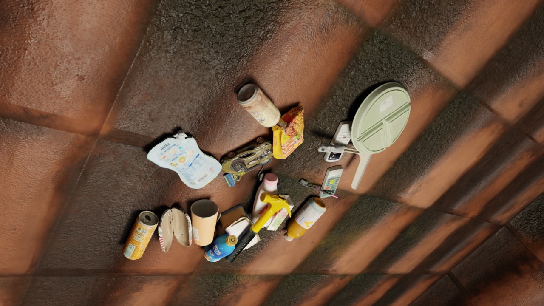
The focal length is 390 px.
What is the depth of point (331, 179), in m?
1.310
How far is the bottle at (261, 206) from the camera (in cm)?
119.7
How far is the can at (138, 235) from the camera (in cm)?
108.0
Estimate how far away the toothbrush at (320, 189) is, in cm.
130.4
